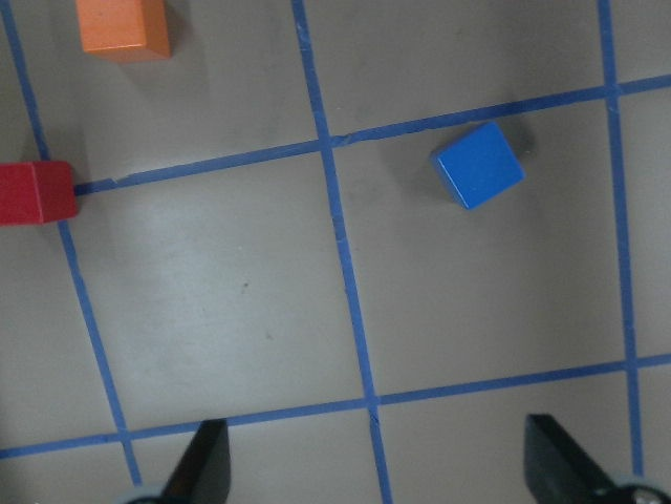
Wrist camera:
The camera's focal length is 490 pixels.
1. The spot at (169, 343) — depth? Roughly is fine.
~18 inches
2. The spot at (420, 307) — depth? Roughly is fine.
~17 inches
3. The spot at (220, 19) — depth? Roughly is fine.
~16 inches
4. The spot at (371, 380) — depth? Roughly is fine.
~18 inches
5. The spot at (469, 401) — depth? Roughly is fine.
~18 inches
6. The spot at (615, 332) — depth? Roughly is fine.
~17 inches
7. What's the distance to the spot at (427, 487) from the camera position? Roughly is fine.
~19 inches
